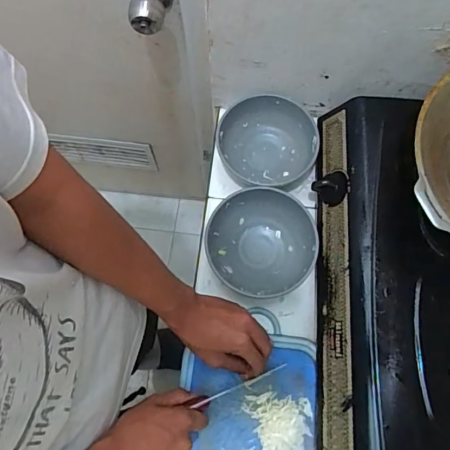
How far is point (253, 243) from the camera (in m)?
0.602
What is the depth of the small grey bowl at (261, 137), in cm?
70.0
